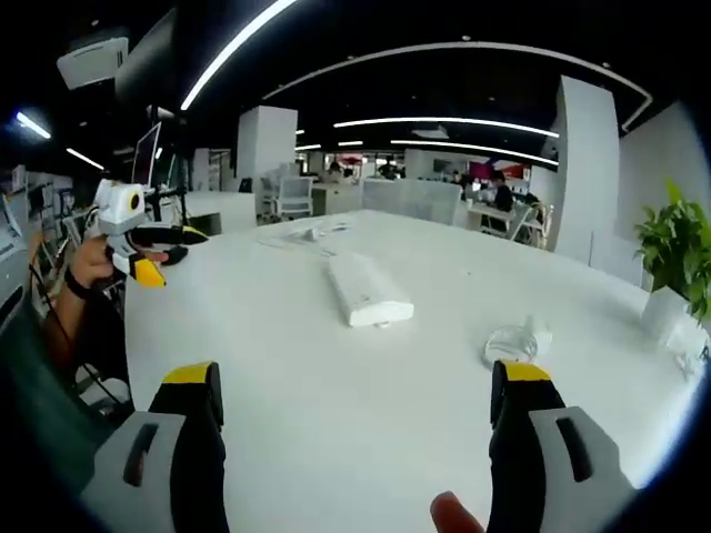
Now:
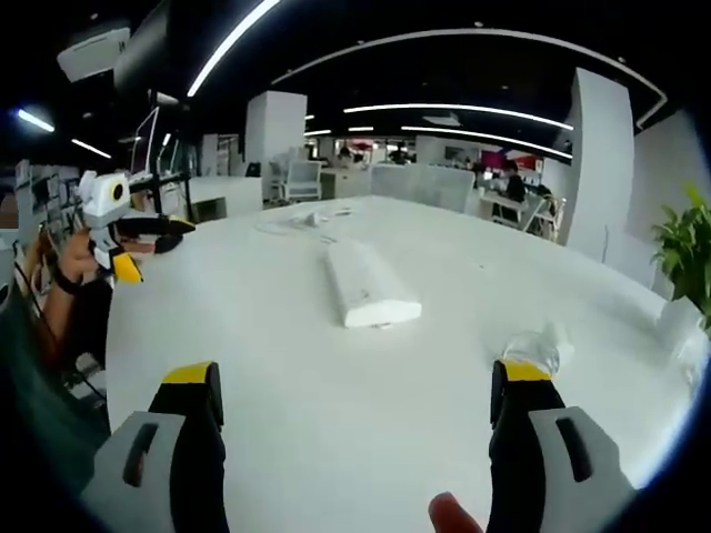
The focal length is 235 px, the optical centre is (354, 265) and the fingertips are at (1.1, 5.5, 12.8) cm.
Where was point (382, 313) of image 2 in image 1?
[381, 313]
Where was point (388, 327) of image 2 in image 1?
[387, 325]
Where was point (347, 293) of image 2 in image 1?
[349, 297]
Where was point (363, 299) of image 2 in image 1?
[364, 301]
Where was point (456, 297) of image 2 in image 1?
[445, 299]
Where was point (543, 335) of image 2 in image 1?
[525, 328]
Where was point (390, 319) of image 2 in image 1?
[388, 318]
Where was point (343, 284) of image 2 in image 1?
[345, 291]
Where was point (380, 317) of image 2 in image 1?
[380, 316]
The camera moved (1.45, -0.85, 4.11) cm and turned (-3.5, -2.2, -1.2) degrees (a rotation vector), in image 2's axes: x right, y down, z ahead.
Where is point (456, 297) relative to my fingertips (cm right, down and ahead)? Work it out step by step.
Match in image 1: (445, 299)
Lens distortion: too large to triangulate
Depth by eye ≈ 32.3 cm
Right of the camera ≈ 14.9 cm
Down from the camera ≈ 4.6 cm
From the fingertips = (right, down, depth) − fingertips = (14.9, 4.6, 32.3) − (1.1, 5.5, 12.8) = (13.8, -0.9, 19.5) cm
If I closed now, would that point be between the fingertips? no
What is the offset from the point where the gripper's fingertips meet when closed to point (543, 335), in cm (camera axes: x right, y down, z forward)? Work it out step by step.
Match in image 1: (525, 328)
Lens distortion: too large to triangulate
Depth by eye ≈ 19.6 cm
Right of the camera ≈ 21.7 cm
Down from the camera ≈ 8.1 cm
From the fingertips = (right, down, depth) − fingertips = (21.7, 8.1, 19.6) − (1.1, 5.5, 12.8) = (20.6, 2.6, 6.8) cm
If I closed now, would that point be between the fingertips? no
